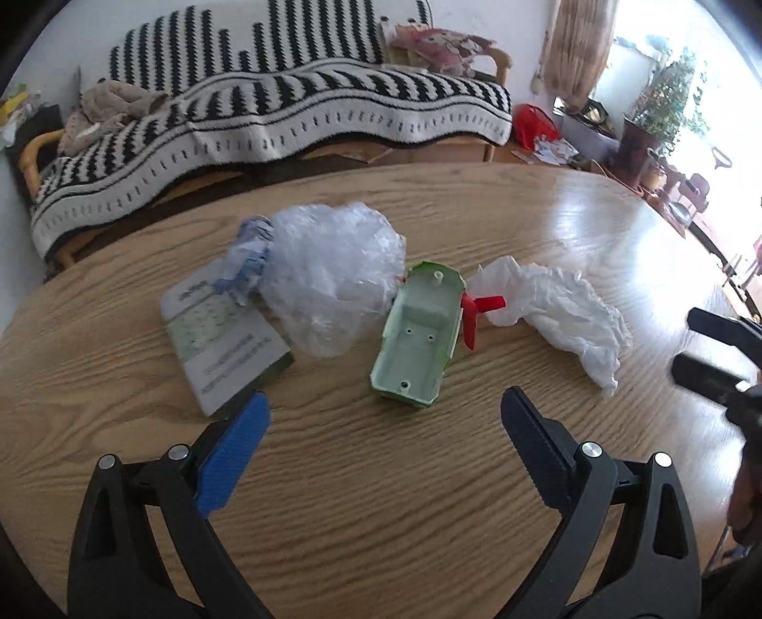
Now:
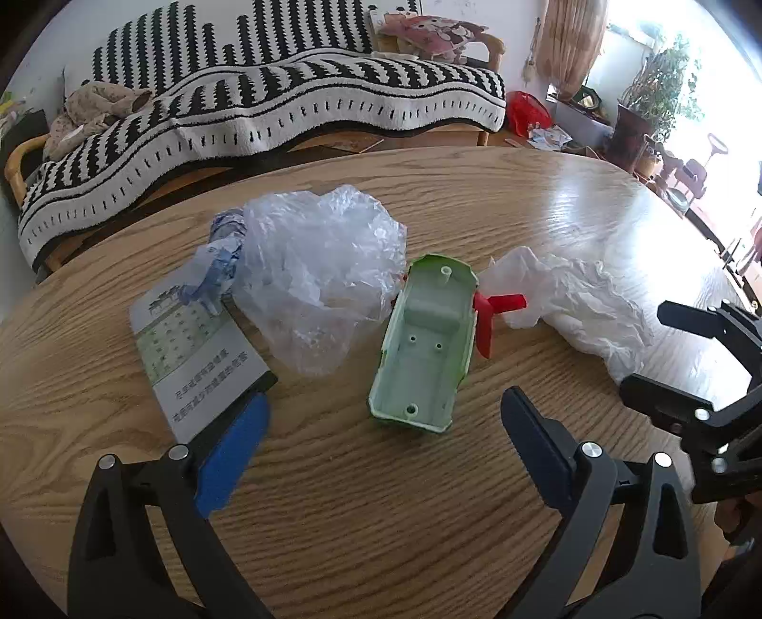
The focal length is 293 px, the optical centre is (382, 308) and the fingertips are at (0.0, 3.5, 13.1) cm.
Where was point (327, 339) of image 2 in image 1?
[338, 326]
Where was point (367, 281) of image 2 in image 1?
[373, 280]
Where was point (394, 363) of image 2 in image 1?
[393, 348]
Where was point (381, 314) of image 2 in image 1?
[383, 307]
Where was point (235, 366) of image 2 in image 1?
[259, 347]
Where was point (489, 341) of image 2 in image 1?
[473, 335]
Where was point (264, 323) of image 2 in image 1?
[285, 312]
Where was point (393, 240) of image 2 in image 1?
[394, 248]
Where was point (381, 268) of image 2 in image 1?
[384, 270]
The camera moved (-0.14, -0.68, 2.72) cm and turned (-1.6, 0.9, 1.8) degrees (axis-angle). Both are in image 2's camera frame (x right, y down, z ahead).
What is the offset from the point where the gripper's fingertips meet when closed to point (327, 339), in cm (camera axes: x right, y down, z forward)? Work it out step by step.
Match in image 1: (338, 326)
Lens distortion: small
Without the rotation = (338, 326) rotated by (1.6, -0.9, -1.8) degrees = (334, 319)
Parallax in y = 319 − 339 = -20 px
Pixels from centre = 319 − 308 = 11 px
Depth = (focal length × move down − pixels from centre × move ahead) ÷ parallax = (293 × (-0.68) − 11 × 2.72) ÷ (-20) = (-199.24 − 29.92) ÷ (-20) = -229.16 ÷ (-20) = 11.5 cm
Right of the camera = (x − centre x) × depth ÷ focal length = (327 − 382) × 11.5 ÷ 293 = -2.2 cm
Down from the camera = (y − centre y) × depth ÷ focal length = (339 − 308) × 11.5 ÷ 293 = 1.2 cm
Offset = (right, down, depth) − fingertips = (-2.2, 1.2, 11.5) − (0.0, 3.5, 13.1) = (-2.2, -2.3, -1.6) cm
Between the fingers? no
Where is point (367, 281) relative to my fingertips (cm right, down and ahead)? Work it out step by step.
Match in image 1: (373, 280)
Lens distortion: small
Without the rotation = (373, 280) rotated by (1.6, -0.9, -1.8) degrees = (367, 272)
Parallax in y = 272 − 281 = -9 px, too small to triangulate
Depth by eye ≈ 11.1 cm
Right of the camera = (x − centre x) × depth ÷ focal length = (367 − 382) × 11.1 ÷ 293 = -0.6 cm
Down from the camera = (y − centre y) × depth ÷ focal length = (281 − 308) × 11.1 ÷ 293 = -1.0 cm
Offset = (right, down, depth) − fingertips = (-0.6, -1.0, 11.1) − (0.0, 3.5, 13.1) = (-0.6, -4.5, -2.0) cm
Between the fingers? no
